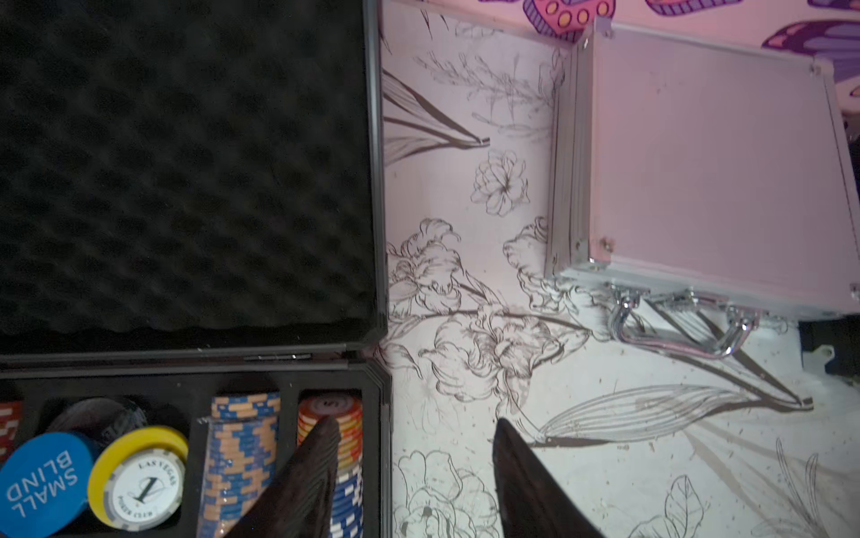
my fingertips and the chrome handle, less than 5.3 inches apart?
No
